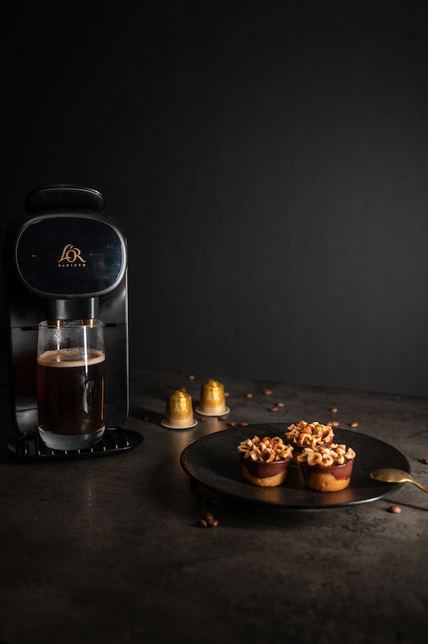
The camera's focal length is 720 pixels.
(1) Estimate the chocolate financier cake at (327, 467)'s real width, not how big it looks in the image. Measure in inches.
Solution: 1.7
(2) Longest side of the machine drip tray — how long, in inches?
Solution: 5.3
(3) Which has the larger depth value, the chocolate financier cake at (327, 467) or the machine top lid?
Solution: machine top lid
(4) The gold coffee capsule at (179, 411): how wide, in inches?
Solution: 1.2
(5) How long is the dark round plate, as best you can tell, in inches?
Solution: 8.0
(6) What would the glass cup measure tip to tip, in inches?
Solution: 4.9
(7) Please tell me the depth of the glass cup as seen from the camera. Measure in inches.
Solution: 26.8
